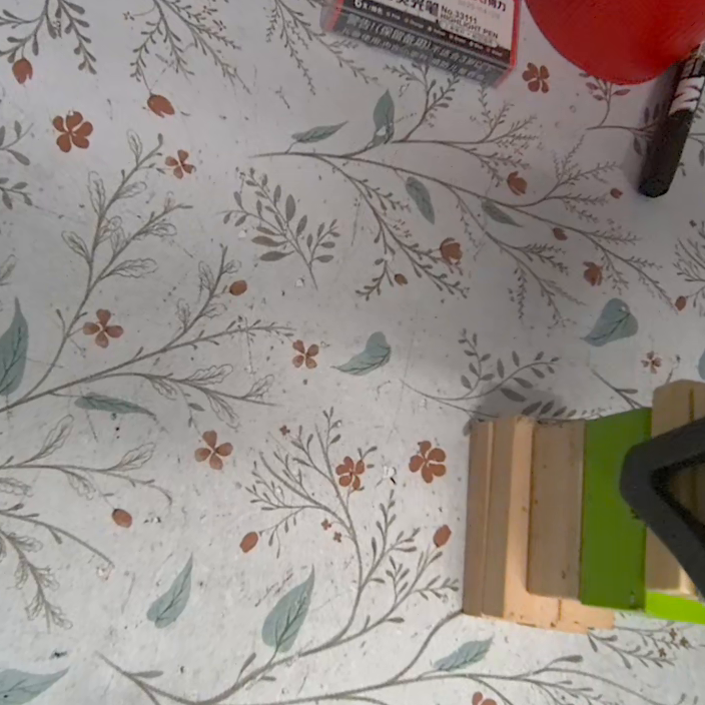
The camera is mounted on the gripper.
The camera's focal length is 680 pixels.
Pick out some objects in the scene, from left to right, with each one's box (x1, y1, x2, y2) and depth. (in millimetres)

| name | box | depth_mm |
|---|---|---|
| wooden block | [463, 418, 615, 632] | 267 |
| wooden block | [526, 423, 585, 600] | 244 |

